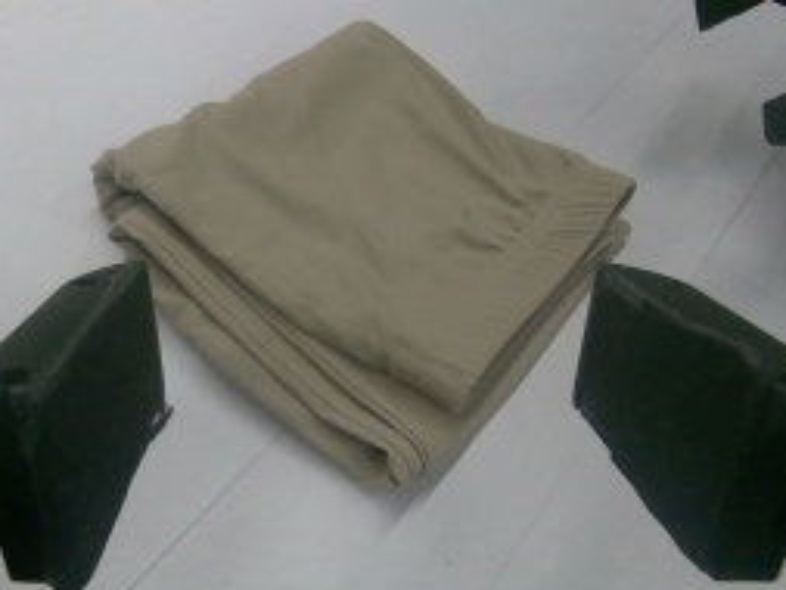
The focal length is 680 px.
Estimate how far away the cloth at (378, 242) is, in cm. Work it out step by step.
Real size ≈ 17.5 cm
Endpoints: (202, 107), (532, 360)
Apparent size = sqrt((532 - 202)^2 + (360 - 107)^2) = 416 px
Distance = focal length * real size / apparent size = 680 * 17.5 / 416 = 28.6 cm
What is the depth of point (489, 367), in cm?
24.5
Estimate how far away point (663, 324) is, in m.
0.092
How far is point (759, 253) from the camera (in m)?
0.328
